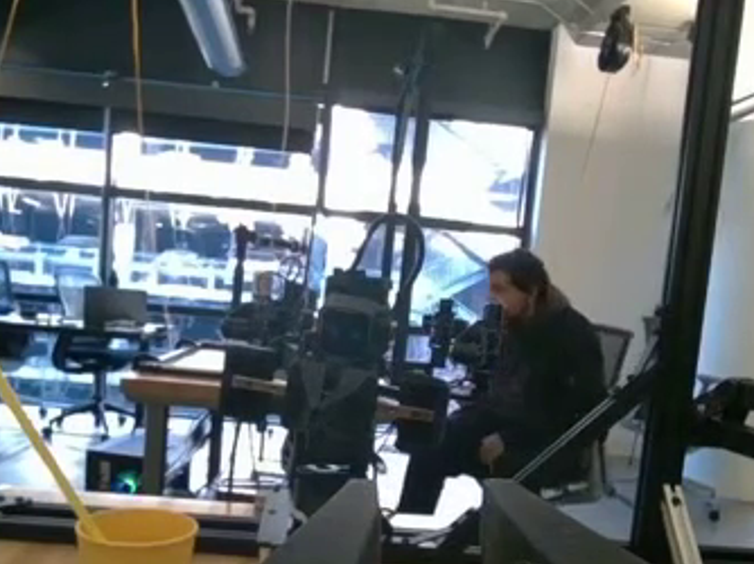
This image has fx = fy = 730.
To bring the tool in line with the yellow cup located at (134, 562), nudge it left.
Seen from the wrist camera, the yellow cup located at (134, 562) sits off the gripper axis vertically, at 21.3 cm down.
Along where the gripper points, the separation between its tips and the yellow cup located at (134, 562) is 31.3 cm.
